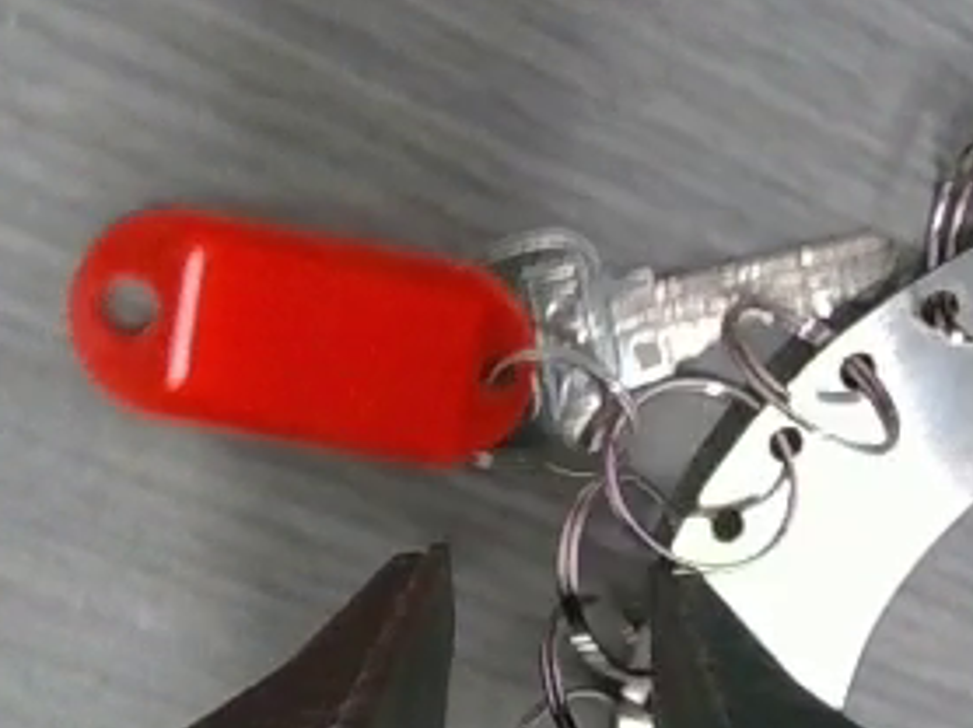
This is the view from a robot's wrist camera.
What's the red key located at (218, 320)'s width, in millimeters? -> 21 millimeters.
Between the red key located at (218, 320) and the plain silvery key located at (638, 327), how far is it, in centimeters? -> 4.5 centimeters.
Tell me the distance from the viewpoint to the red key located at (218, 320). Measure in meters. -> 0.140 meters.
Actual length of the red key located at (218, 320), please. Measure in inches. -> 1.9 inches.
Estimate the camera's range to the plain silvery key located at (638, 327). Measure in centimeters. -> 15.1 centimeters.
